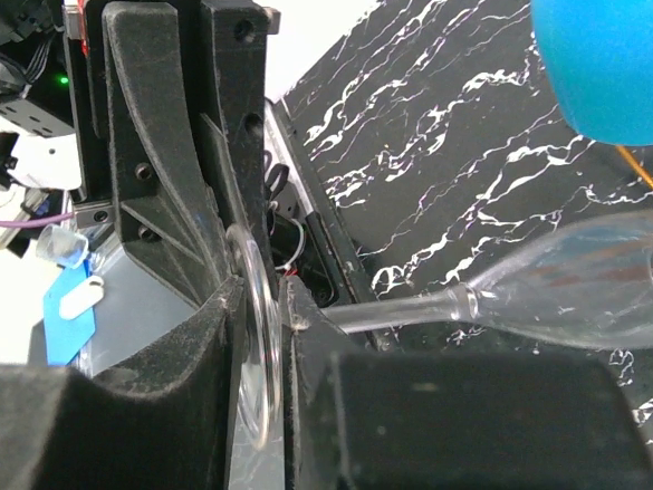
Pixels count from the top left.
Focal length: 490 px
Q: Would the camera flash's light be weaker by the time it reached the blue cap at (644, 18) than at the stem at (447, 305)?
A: no
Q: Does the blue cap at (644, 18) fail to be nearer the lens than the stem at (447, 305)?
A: no
